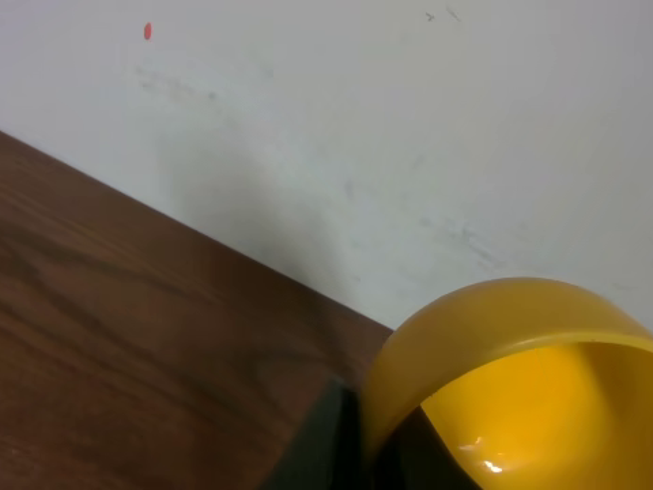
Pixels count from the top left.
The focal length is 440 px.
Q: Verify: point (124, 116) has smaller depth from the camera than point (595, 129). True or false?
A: false
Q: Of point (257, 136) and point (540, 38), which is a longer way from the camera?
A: Point (257, 136) is further away.
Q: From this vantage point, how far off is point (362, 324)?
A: Depth: 44.7 centimetres.
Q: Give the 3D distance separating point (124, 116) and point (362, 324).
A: About 28.2 centimetres apart.
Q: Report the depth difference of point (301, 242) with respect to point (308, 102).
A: Roughly 8.9 centimetres farther from the camera.
